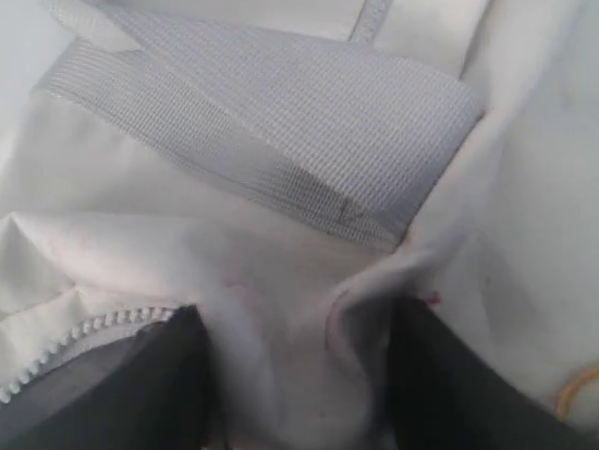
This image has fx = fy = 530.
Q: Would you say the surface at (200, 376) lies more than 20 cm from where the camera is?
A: No.
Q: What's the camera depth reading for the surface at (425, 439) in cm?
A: 10.3 cm.
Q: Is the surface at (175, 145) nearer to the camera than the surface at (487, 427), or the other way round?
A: The surface at (487, 427).
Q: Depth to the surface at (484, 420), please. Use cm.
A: 7.7 cm.
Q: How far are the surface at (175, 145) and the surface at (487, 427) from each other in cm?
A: 11.0 cm.
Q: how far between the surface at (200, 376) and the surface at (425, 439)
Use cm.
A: 4.5 cm.
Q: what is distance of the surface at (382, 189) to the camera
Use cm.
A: 11.6 cm.
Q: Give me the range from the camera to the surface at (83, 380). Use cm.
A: 13.1 cm.
